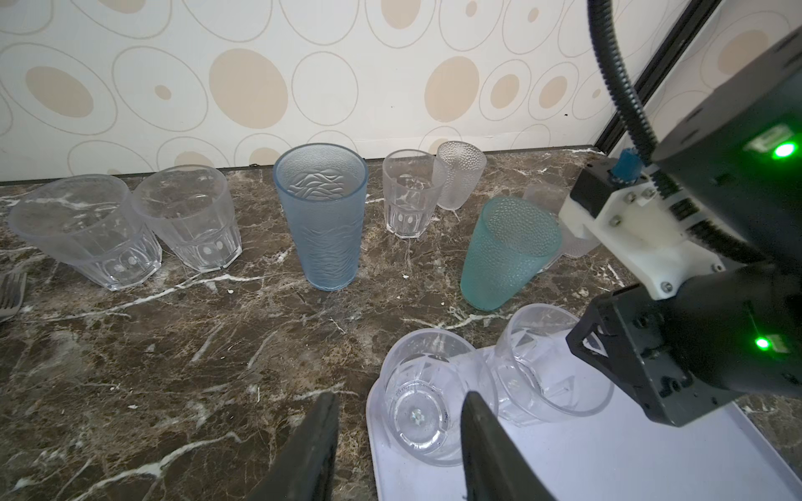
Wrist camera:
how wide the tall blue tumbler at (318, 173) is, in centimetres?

7.3cm

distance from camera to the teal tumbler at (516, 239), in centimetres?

27.1cm

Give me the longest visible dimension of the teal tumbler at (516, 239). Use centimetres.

12.4cm

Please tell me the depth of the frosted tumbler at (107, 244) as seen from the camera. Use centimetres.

27.4cm

